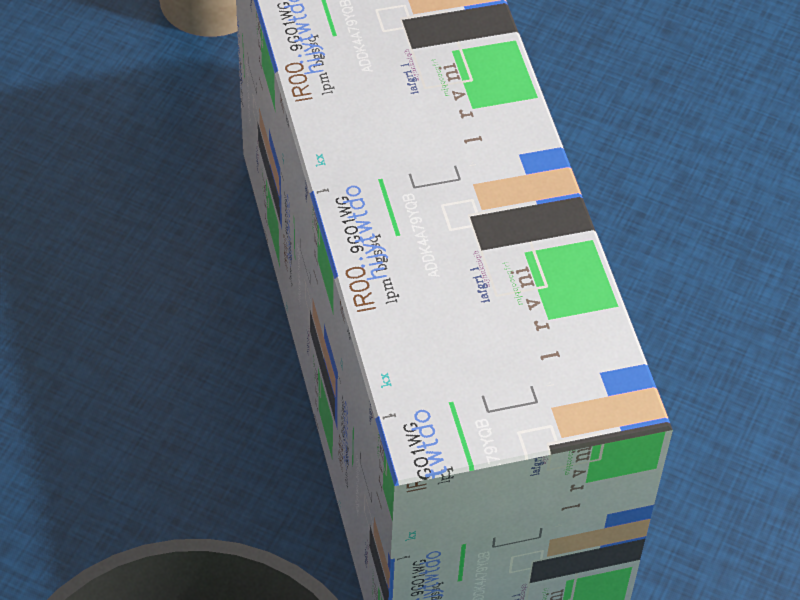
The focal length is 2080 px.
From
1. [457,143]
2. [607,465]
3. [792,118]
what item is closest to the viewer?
[607,465]

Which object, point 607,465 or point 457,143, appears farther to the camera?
point 457,143

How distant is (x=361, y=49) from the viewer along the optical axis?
529 millimetres

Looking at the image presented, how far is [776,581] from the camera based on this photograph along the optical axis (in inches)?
21.65

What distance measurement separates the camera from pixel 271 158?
56.4 cm

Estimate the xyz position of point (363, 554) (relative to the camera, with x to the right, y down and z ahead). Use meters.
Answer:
(-0.009, 0.065, 0.526)

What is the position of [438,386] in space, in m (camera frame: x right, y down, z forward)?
(0.009, 0.020, 0.469)

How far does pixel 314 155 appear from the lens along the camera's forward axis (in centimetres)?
50.8

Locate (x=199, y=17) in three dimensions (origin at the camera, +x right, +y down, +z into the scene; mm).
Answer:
(-63, -89, 653)

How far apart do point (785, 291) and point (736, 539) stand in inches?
3.39

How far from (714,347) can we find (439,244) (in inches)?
5.21

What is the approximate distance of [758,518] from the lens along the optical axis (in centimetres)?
56.1

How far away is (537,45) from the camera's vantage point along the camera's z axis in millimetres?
662

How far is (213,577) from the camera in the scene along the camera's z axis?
457 millimetres

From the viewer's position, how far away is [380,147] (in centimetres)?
51.0

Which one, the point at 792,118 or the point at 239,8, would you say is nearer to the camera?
the point at 239,8

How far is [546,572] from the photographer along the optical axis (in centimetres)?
50.5

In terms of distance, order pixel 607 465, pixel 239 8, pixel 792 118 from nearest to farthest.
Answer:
pixel 607 465
pixel 239 8
pixel 792 118

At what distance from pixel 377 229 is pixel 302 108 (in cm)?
4.2

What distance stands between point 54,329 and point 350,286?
0.452 ft

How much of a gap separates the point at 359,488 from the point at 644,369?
8.2 cm
